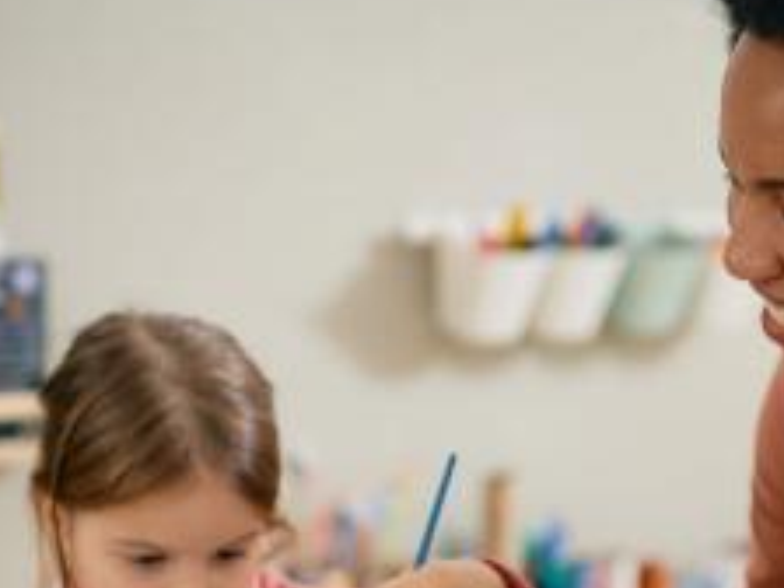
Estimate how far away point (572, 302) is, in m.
2.21
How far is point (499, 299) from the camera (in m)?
2.13
